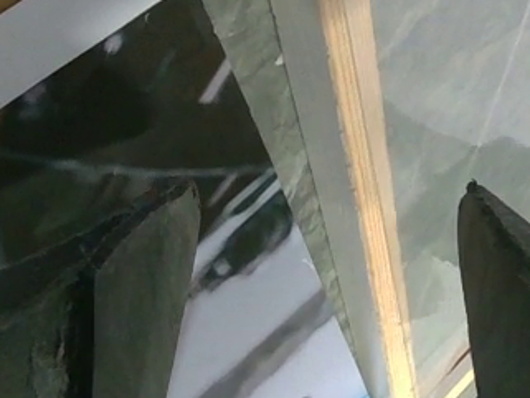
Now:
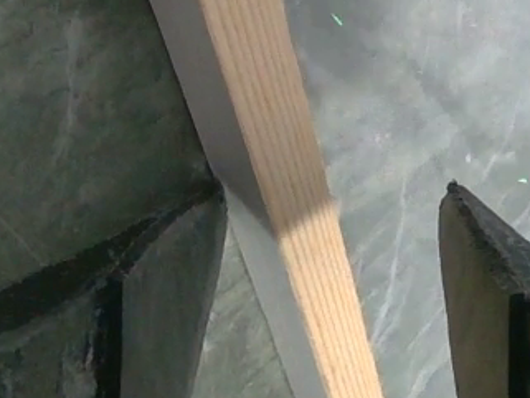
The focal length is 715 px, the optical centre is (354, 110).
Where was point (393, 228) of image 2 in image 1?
out of view
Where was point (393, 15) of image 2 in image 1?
out of view
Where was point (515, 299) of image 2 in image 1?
on the gripper
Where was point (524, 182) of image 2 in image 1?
out of view
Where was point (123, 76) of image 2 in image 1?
out of view
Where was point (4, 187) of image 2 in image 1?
out of view
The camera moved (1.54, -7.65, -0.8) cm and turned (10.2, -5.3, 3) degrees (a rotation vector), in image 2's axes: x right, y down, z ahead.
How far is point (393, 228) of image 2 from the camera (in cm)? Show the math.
Same point in image 1: out of view, so can't triangulate
Estimated depth ≈ 19.7 cm
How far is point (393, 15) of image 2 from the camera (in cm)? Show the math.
Same point in image 1: out of view, so can't triangulate
Estimated depth ≈ 17.1 cm
